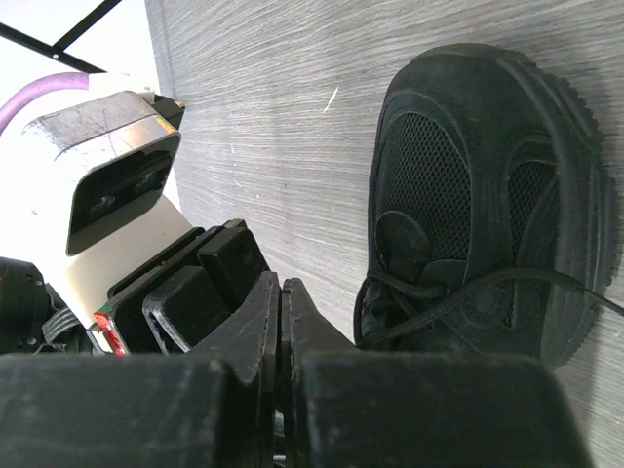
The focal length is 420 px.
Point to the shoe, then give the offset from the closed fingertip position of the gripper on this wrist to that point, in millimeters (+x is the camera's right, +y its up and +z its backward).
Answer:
(487, 195), offset (72, 31, 1)

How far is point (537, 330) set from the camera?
0.162 m

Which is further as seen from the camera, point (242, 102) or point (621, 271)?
point (242, 102)

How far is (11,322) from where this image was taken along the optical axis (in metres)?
0.166

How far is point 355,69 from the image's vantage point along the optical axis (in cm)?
27.4

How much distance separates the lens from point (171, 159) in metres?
0.143

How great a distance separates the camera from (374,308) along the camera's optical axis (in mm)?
189

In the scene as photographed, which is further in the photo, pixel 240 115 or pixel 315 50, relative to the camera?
pixel 240 115

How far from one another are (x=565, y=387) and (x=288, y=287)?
0.162m

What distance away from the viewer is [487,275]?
5.95 inches

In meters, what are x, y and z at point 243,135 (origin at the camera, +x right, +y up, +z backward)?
(-0.071, 0.102, -0.430)

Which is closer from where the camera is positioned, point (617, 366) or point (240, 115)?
point (617, 366)

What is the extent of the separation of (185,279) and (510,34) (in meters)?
0.173

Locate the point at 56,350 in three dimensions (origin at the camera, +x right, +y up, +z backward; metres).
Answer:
(-0.116, -0.053, -0.184)

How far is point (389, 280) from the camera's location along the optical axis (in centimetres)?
17.3

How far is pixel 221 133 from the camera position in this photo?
473mm

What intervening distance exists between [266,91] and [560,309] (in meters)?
0.291

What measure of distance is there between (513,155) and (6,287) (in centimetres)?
20.4
